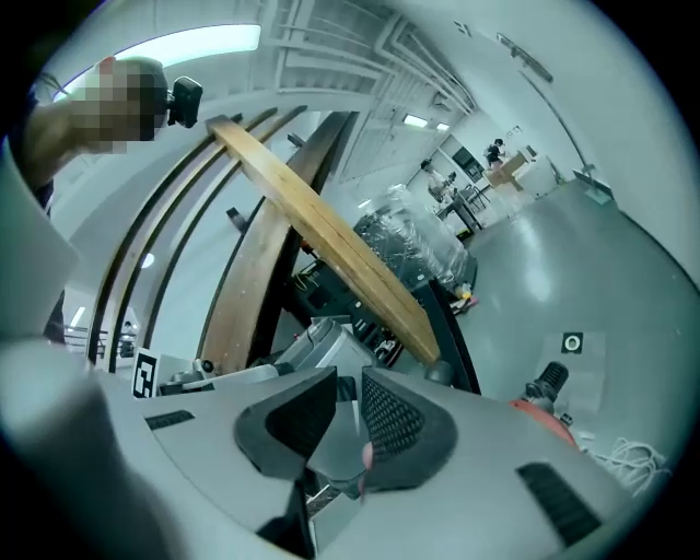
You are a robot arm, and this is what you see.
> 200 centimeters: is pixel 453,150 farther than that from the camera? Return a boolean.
True
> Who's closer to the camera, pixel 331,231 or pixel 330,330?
Pixel 330,330
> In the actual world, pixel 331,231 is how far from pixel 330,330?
About 42.5 centimeters
